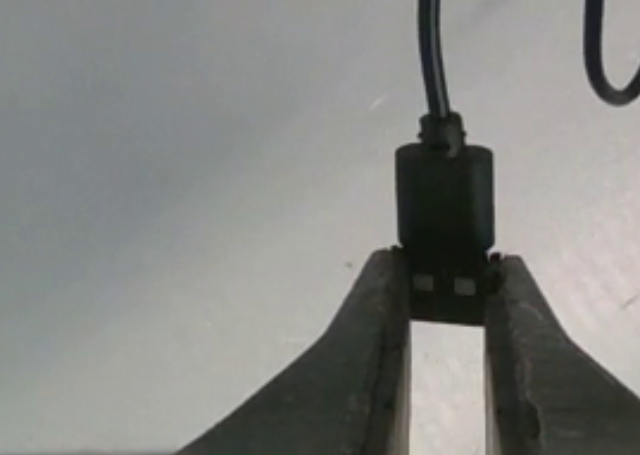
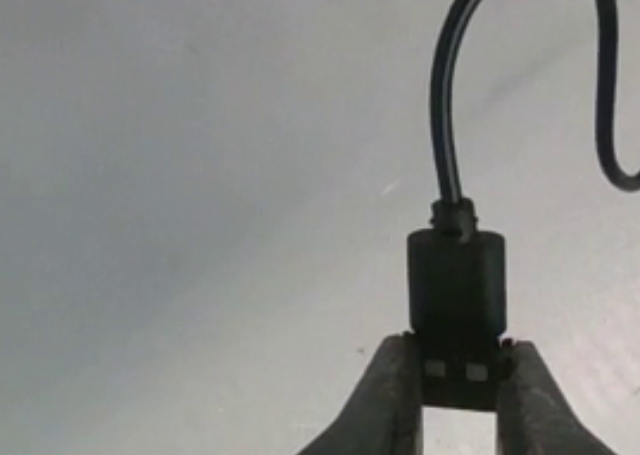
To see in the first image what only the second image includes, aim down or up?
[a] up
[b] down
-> [a] up
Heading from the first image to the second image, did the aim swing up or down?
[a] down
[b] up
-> [b] up
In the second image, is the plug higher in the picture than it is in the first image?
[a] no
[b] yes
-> [a] no
